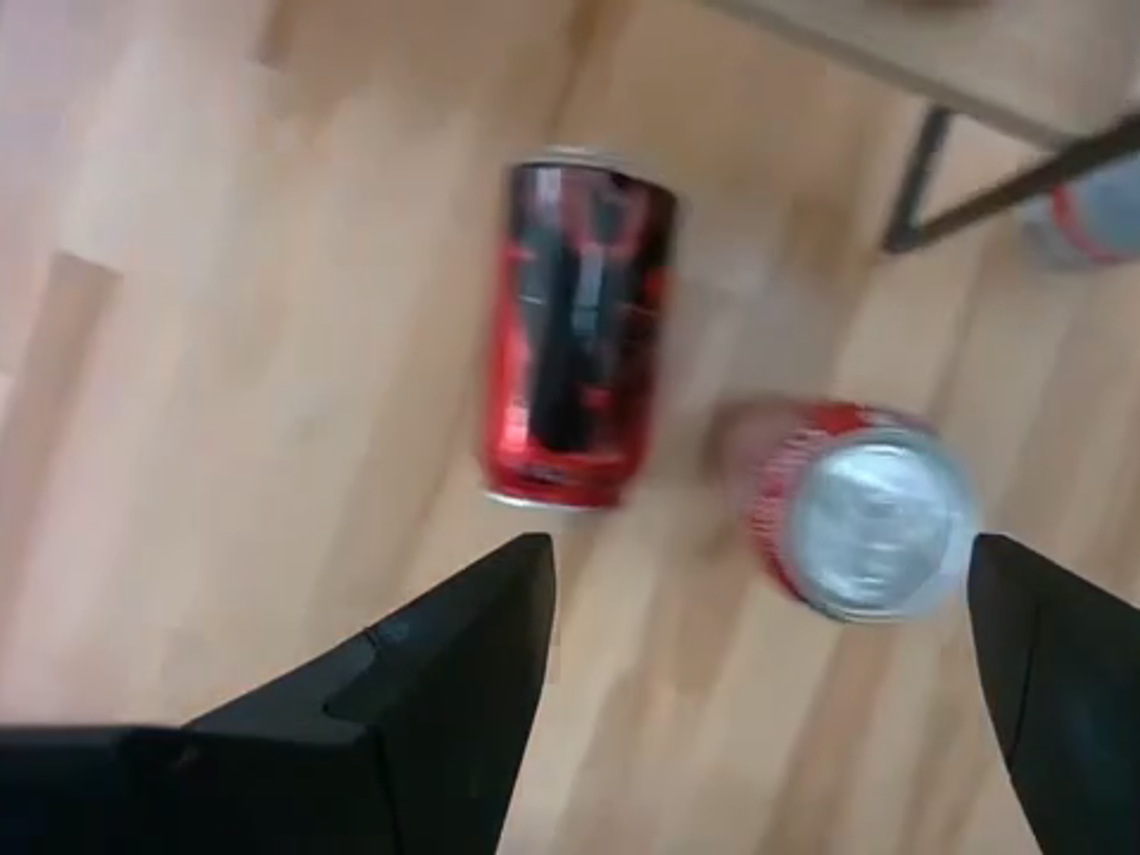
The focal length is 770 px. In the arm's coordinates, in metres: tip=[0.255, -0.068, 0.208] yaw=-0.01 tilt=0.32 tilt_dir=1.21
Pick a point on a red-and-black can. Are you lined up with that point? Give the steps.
Red-and-black can: pixel (592, 217)
Going straight down, the gripper lands at: (650, 455)
Error right in the image ~ -0.023 m
Error up in the image ~ 0.083 m
Image right, in the arm's axes = (cos(yaw), sin(yaw)) = (cos(-0.01), sin(-0.01)) = (1.000, -0.010)
Image up, in the arm's axes = (-sin(yaw), cos(yaw)) = (0.010, 1.000)
Move = error right * image right + error up * image up = -0.023 * (1.000, -0.010) + 0.083 * (0.010, 1.000) = (-0.022, 0.083) m
Target = tip + move = (0.255, -0.068) + (-0.022, 0.083) = (0.233, 0.015) m
Distance to move = sqrt((-0.022)**2 + 0.083**2) = 0.086 m
Lined up (within 0.02 m)? 0.086 >= 0.02, so no
